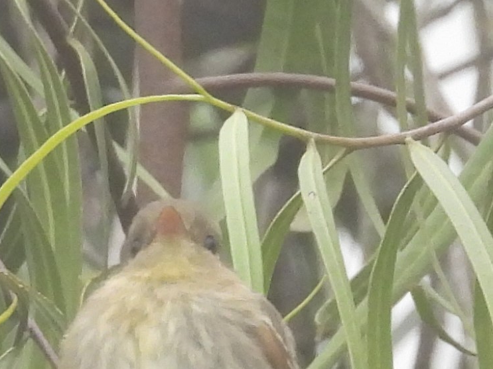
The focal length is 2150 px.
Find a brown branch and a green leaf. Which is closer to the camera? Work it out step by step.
Brown branch: at (322, 86), depth ≈ 58.7 cm
Green leaf: at (344, 307), depth ≈ 45.3 cm
Compare the depths: 45.3 < 58.7
Answer: green leaf
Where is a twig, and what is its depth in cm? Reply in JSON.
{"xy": [2, 268], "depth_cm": 51.5}
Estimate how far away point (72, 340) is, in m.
0.56
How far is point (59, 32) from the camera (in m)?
0.58
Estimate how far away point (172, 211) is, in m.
0.59
